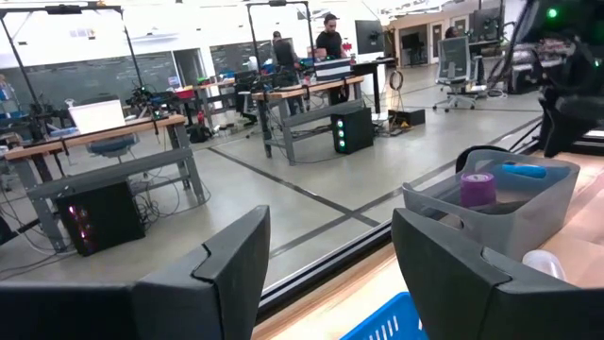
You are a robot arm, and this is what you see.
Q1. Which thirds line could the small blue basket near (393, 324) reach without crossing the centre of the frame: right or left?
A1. right

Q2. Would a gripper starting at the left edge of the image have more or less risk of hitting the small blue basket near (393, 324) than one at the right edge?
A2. less

